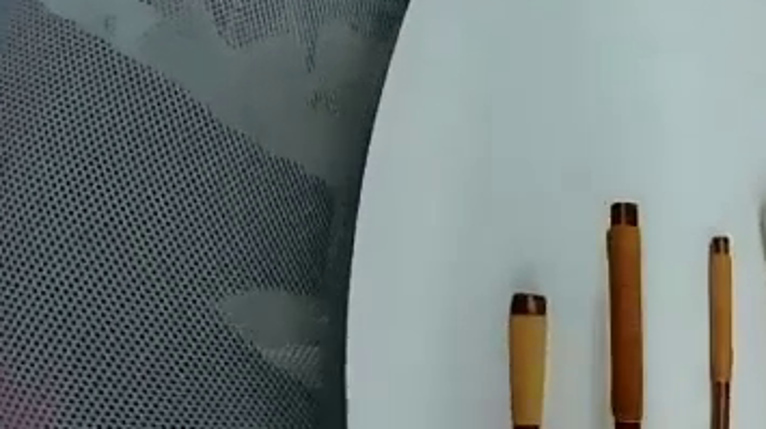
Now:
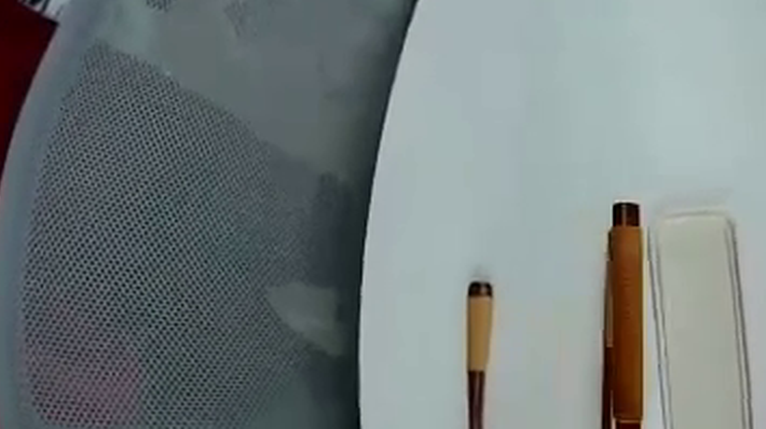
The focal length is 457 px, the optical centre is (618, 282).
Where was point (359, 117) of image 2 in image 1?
[351, 82]
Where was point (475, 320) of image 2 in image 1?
[522, 345]
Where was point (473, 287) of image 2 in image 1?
[518, 301]
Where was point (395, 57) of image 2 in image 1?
[400, 15]
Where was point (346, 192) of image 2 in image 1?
[330, 177]
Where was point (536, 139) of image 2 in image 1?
[598, 98]
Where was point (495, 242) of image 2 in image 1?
[547, 236]
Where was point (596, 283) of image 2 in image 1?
[698, 292]
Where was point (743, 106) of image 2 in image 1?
out of view
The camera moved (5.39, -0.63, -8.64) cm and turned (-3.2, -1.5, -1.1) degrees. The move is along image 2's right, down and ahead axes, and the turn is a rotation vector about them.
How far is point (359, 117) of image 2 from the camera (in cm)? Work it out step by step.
Same point in image 1: (351, 82)
Lens distortion: too large to triangulate
Depth by eye ≈ 31.6 cm
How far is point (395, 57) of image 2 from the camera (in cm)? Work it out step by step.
Same point in image 1: (400, 15)
Lens distortion: too large to triangulate
Depth by eye ≈ 33.7 cm
